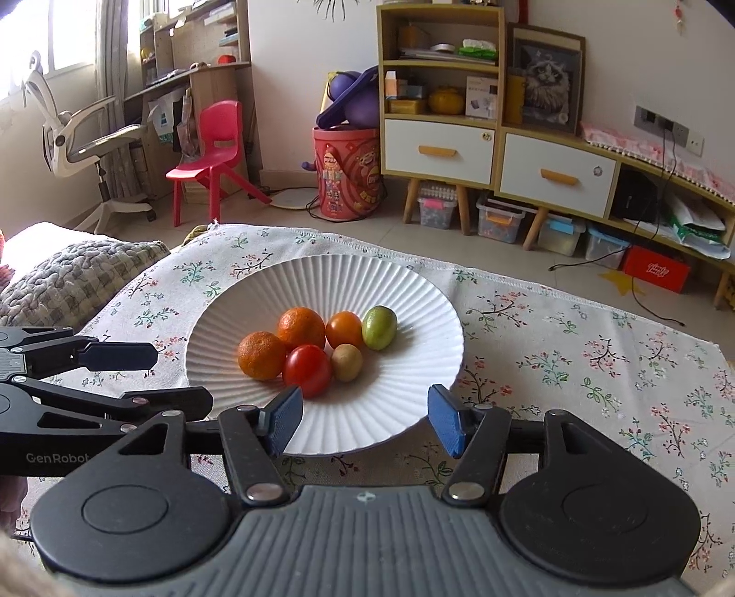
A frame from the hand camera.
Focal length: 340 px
The estimated width of the light green fruit @ (345, 357) is 0.02m.
In camera coordinates, the white ribbed plate @ (361, 413) has a depth of 0.21m.
Depth comparison of the red tomato @ (307, 368) and the grey knitted cushion @ (75, 283): the farther is the grey knitted cushion.
The distance between the lens and the light green fruit @ (345, 357) is 0.24m.
